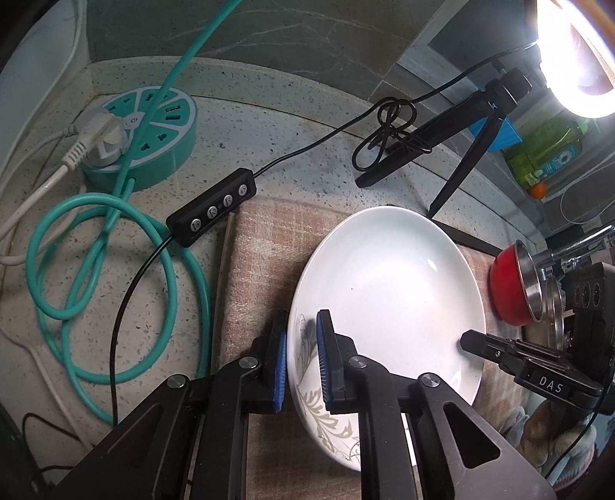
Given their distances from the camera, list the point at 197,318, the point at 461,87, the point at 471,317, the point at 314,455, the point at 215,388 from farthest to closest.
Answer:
the point at 461,87, the point at 471,317, the point at 197,318, the point at 314,455, the point at 215,388

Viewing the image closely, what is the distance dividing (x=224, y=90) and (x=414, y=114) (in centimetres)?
19.3

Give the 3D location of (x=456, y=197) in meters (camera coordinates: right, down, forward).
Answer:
(0.249, -0.094, 0.319)

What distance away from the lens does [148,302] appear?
13.0 centimetres

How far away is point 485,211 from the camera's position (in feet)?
1.180

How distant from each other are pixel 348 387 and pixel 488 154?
40.8 cm

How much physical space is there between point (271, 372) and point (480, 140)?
0.792 ft

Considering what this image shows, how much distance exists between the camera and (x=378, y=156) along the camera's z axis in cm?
20.8

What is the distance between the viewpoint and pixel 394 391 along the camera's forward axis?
61mm

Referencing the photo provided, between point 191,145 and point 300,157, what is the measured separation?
0.104 meters

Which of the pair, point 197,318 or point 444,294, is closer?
point 197,318

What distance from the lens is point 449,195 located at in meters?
0.223

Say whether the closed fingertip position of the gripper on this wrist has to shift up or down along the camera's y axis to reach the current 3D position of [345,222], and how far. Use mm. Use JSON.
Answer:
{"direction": "up", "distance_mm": 53}

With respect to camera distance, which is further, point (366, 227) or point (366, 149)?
point (366, 149)

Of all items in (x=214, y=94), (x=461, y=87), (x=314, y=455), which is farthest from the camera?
(x=461, y=87)

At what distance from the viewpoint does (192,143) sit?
0.565 ft

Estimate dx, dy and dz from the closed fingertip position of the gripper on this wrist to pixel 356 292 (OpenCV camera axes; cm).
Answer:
(3.4, -1.1, 1.7)

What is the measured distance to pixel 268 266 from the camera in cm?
13.4

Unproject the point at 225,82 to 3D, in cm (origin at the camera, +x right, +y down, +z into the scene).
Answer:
(-8.2, -18.3, 19.0)

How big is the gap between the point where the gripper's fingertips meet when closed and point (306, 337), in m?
0.017

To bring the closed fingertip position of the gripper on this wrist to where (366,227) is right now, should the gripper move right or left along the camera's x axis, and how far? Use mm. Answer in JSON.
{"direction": "right", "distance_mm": 40}

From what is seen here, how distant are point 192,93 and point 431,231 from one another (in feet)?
0.899

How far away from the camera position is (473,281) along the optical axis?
16.3cm

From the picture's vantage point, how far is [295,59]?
0.179 metres

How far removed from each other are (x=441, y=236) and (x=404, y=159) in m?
0.082

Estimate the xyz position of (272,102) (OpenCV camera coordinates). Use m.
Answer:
(-0.034, -0.169, 0.220)

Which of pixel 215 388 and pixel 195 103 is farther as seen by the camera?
pixel 195 103
